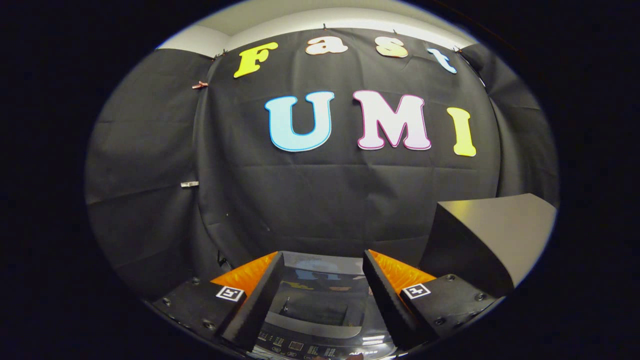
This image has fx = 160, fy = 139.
1. How far does pixel (414,211) sit from pixel (436,104)? In meters, please.
0.641 metres
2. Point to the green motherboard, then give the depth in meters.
no green motherboard in view
3. How much distance separates the camera from the black cloth wall at (325,199)? In meters, please.
0.714 metres
